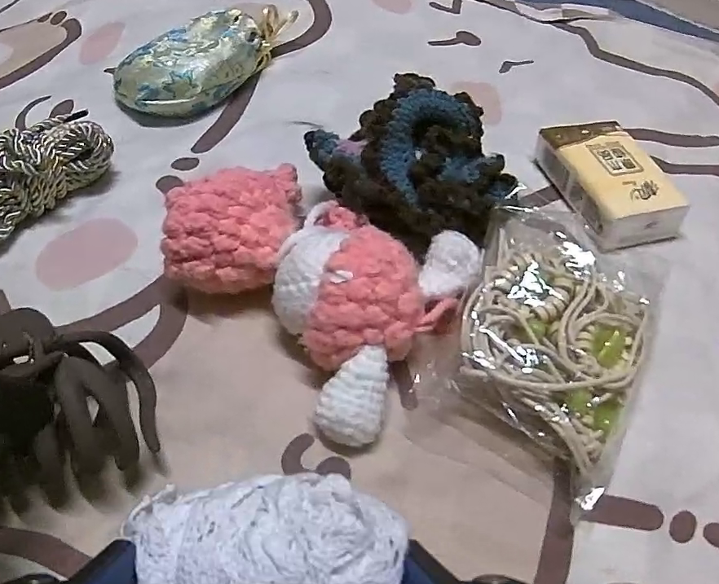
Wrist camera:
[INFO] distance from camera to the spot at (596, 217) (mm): 275
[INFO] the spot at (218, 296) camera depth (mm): 246
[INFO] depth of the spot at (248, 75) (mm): 331
